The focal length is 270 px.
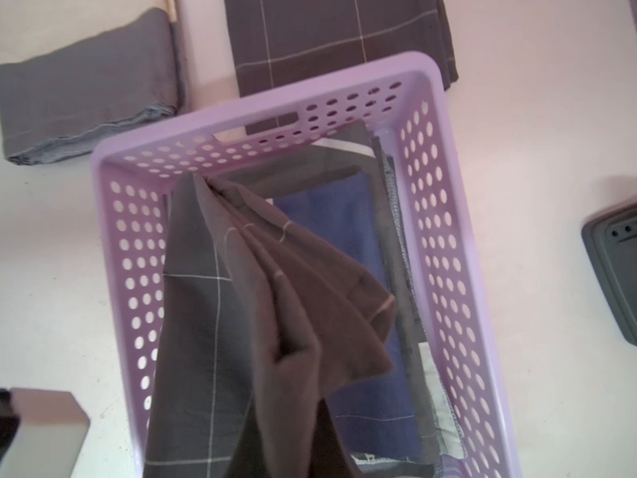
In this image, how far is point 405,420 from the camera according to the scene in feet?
0.686

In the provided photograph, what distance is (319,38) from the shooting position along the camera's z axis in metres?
0.262

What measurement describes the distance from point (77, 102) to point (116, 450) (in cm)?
34.5

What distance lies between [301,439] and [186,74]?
31.7 centimetres

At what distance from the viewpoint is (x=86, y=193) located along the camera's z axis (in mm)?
274

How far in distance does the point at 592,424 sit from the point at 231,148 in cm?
38.5

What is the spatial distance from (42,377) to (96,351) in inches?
2.89

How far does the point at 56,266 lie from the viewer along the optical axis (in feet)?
0.895

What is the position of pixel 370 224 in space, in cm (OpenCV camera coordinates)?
(4.2, -1.1, 23.0)

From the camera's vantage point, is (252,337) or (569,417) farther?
(569,417)

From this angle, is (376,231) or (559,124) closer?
(376,231)

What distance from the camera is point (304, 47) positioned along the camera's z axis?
0.262 m

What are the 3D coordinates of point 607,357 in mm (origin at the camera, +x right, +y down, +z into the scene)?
(248, 96, 254)

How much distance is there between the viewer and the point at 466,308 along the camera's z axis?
0.193 metres

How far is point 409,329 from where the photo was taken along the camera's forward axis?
230mm

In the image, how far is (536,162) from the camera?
259 millimetres

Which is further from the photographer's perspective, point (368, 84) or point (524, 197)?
point (524, 197)

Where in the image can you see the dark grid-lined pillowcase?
(214,330)
